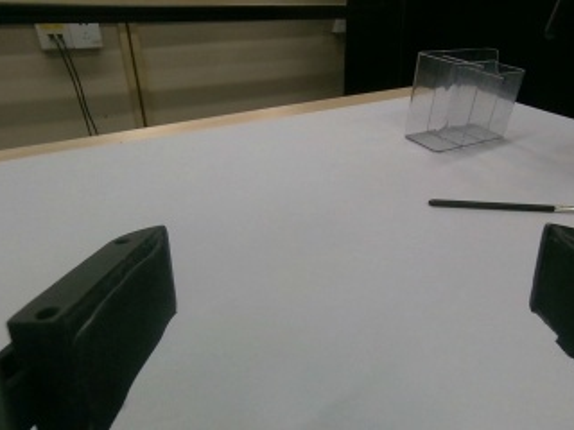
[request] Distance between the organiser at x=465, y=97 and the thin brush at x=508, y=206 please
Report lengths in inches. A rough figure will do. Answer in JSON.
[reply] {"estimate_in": 6}
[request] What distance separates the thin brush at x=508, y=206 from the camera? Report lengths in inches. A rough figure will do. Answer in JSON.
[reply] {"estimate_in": 13}
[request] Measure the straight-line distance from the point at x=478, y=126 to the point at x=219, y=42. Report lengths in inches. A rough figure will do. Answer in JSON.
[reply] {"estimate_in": 51}
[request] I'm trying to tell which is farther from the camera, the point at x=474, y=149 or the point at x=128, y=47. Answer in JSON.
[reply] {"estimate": "point at x=128, y=47"}
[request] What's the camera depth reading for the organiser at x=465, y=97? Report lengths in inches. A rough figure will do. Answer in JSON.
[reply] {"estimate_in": 16}
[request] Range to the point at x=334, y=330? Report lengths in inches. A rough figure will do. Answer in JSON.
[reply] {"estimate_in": 9}
